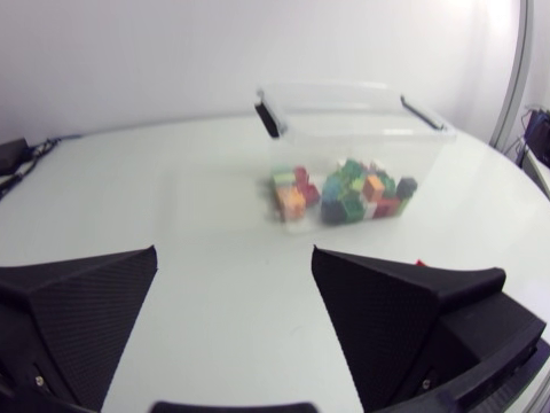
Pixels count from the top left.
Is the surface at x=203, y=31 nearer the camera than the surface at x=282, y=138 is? no
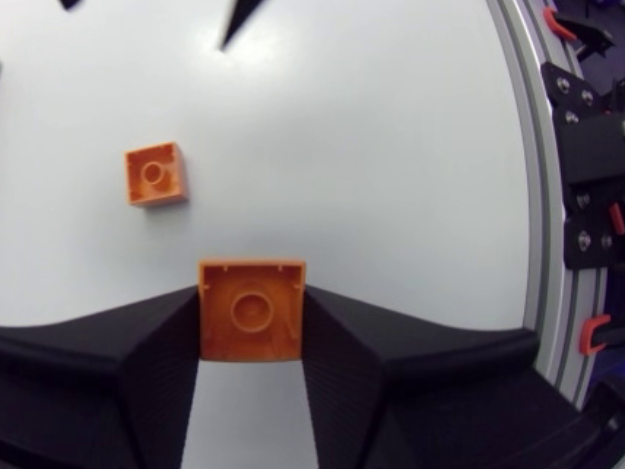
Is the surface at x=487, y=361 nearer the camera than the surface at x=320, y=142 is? yes
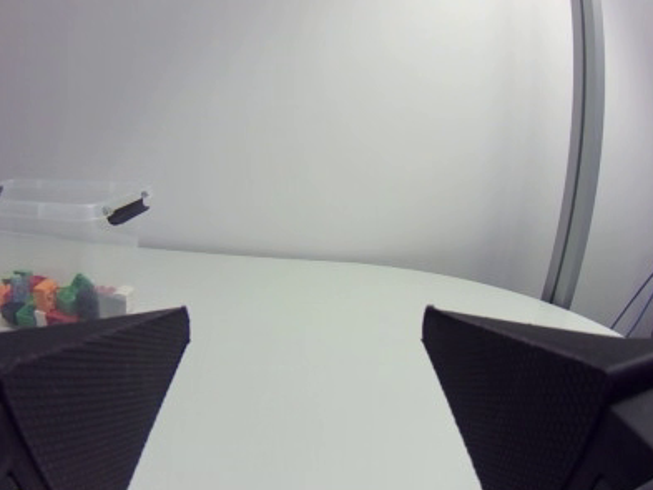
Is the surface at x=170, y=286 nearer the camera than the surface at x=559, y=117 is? yes
